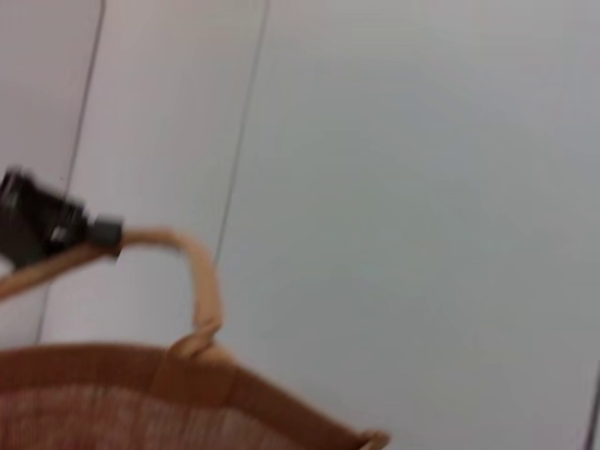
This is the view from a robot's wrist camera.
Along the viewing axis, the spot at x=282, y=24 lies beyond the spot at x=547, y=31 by 15.8 centimetres.
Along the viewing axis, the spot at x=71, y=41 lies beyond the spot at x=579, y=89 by 40.5 centimetres.
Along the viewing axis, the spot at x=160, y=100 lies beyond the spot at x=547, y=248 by 28.6 centimetres.
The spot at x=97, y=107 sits 77.7 centimetres from the camera.
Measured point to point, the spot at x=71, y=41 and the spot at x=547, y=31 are 63.4 centimetres apart.
